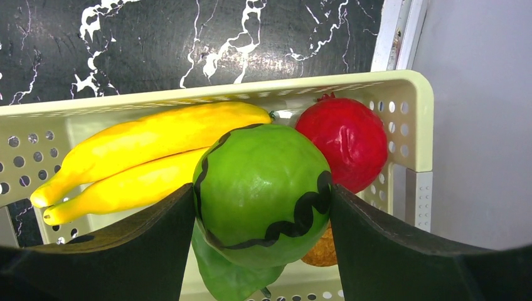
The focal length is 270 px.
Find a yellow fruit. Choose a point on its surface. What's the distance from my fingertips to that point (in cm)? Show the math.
Where the fingertips would meet: pixel (263, 188), depth ≈ 14.9 cm
Yellow fruit: pixel (182, 130), depth ≈ 20.7 cm
Forward = object depth − fingertip depth = 20.7 − 14.9 = 5.8 cm
Right of the fingertips ≈ -6.2 cm
Down from the fingertips ≈ -3.7 cm
Straight-line distance = √(forward² + right² + down²) = √(5.8² + (-6.2)² + (-3.7)²) = 9.3 cm
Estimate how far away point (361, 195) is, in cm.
25.0
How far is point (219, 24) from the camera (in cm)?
23.2
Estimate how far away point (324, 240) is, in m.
0.23
